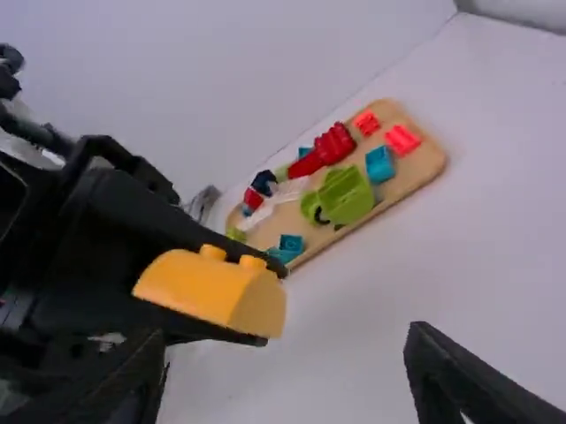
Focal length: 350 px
Q1. Making a collage where they overlap and the real depth order is kept, which of the paler yellow block seen at (240,296) or the square blue block seen at (380,168) goes in front?
A1. the paler yellow block

Q2. If the square blue block seen at (380,168) is handed over to where the paler yellow block seen at (240,296) sits, which way does it travel in the image, right or left?
A2. left

Q3. If a sheet were pulled sideways across the picture so it covered the paler yellow block seen at (240,296) before the square blue block seen at (380,168), which side would it come from, right or left?
A3. left

Q4. A scanner reads this picture one horizontal line at a time, beginning with the bottom line. Which of the square blue block seen at (380,168) or the paler yellow block seen at (240,296) does it reach first?
A4. the paler yellow block

